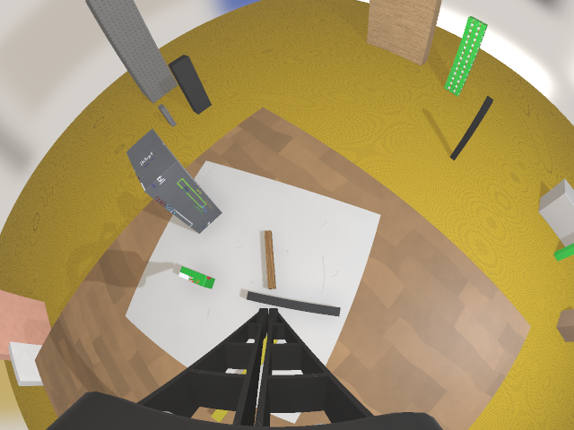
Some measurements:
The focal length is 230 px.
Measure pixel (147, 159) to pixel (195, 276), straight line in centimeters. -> 19.4 centimetres
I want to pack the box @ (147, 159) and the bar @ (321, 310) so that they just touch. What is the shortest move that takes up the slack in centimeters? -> 14.7 centimetres
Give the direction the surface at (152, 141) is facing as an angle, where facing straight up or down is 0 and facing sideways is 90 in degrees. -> 0°
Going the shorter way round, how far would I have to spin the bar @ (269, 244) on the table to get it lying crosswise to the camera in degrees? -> 85°
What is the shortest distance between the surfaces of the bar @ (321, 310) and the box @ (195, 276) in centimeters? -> 6.7 centimetres
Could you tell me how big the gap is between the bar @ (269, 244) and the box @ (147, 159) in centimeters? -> 9.5 centimetres
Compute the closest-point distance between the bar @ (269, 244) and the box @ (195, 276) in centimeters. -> 9.3 centimetres
